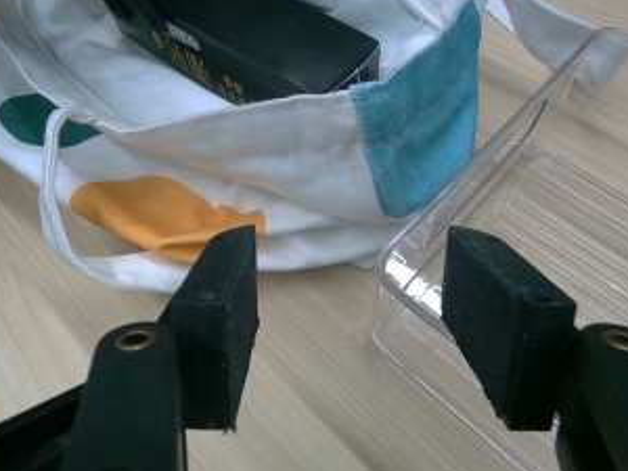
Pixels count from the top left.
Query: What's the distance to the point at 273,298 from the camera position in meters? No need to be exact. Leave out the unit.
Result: 0.22
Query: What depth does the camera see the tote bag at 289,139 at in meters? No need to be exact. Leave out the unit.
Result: 0.17
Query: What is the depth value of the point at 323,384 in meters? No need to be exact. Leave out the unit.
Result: 0.20
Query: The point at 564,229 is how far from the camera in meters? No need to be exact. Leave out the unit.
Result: 0.23
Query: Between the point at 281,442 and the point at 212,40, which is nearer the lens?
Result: point at 281,442
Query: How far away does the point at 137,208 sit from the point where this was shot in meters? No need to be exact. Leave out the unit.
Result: 0.22
